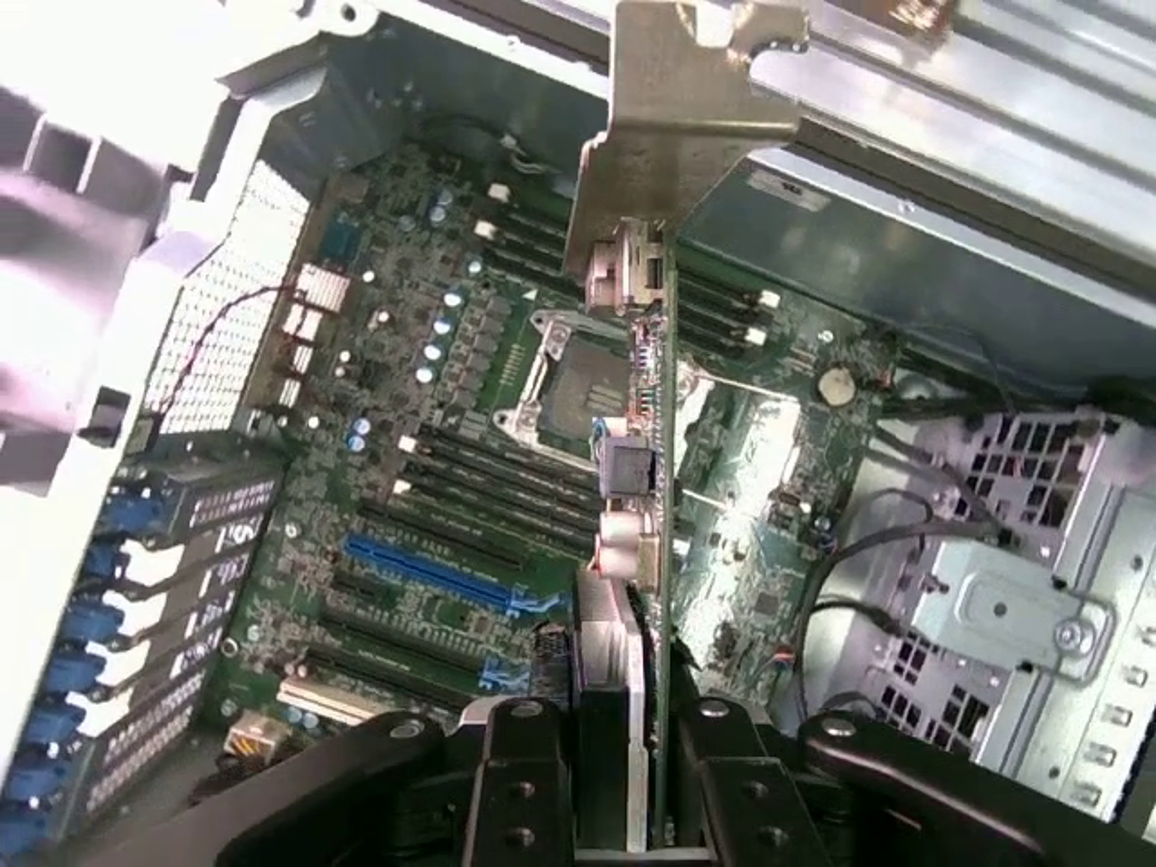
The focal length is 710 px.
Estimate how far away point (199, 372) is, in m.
0.281
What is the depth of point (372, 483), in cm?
37.0
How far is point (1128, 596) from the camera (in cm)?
31.1
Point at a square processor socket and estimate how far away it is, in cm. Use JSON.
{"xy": [591, 378], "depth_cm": 37.1}
